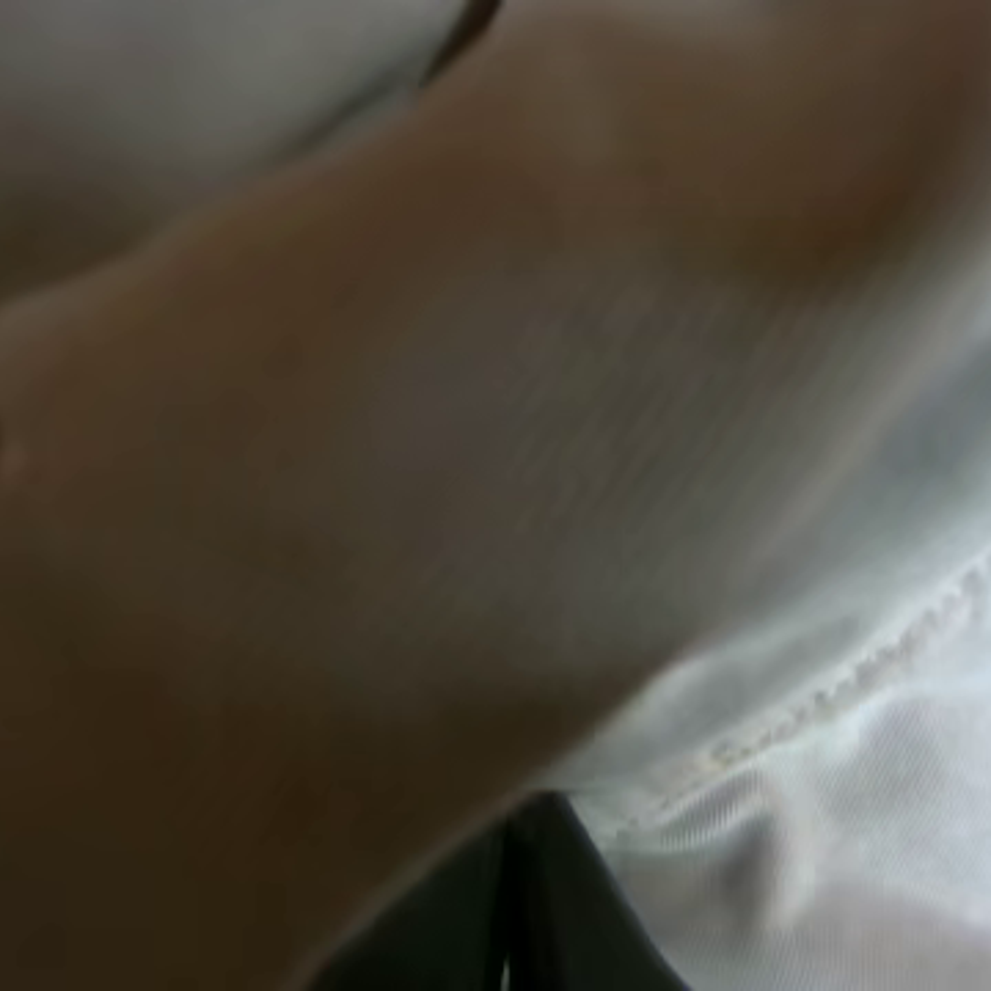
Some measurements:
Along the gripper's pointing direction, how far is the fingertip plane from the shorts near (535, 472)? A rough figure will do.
roughly 1 inch

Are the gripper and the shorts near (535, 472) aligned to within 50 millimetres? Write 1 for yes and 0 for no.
1

